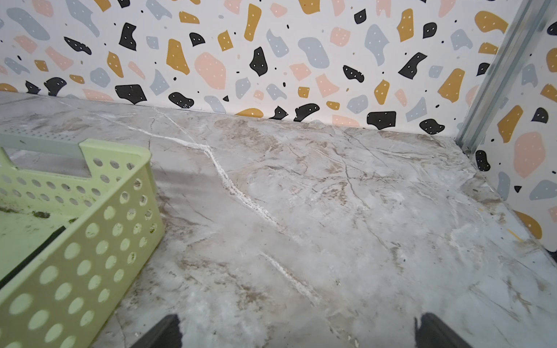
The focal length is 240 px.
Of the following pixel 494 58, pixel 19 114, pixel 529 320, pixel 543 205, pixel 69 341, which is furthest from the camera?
pixel 19 114

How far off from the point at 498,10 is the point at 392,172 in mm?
291

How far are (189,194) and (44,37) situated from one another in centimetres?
44.7

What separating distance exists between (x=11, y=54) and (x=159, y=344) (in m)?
0.687

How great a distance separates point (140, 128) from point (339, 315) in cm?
39.6

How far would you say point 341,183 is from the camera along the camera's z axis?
0.317 m

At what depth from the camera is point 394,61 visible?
0.418 m

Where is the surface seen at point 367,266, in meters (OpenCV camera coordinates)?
(0.086, 0.083, 0.221)

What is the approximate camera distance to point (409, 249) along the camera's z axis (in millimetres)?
236

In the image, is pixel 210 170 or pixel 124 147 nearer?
pixel 124 147

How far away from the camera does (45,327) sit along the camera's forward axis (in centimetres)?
14.0

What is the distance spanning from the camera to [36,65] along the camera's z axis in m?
0.524

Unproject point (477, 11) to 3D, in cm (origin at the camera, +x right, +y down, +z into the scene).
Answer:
(30.9, -23.4, 36.3)

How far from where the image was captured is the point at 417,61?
0.411 m

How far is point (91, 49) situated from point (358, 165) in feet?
1.702

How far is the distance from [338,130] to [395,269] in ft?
0.878

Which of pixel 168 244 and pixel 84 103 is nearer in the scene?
pixel 168 244

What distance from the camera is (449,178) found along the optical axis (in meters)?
0.329

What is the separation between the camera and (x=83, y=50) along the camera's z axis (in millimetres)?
496

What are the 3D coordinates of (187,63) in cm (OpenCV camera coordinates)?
(-16.5, -18.8, 47.9)

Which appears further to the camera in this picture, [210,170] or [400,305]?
[210,170]

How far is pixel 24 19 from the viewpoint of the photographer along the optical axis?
1.576ft

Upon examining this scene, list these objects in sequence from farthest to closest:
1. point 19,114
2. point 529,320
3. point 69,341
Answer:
1. point 19,114
2. point 529,320
3. point 69,341
